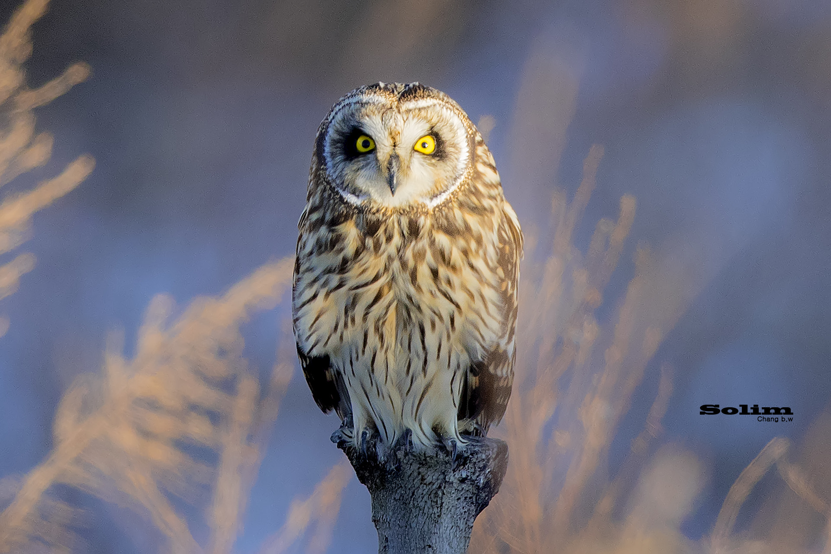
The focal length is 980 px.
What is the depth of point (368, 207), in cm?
75.7
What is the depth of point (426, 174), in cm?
74.7
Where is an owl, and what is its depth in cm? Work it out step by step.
Position in the image: (405, 272)
Edges: (394, 83), (415, 445)
Apparent span = sqrt((415 - 394)**2 + (445 - 83)**2) = 363 px
Physical span ~ 29.5 cm
Depth = focal length * physical span / apparent span = 980 * 29.5 / 363 = 79.6 cm
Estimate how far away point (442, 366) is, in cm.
82.4
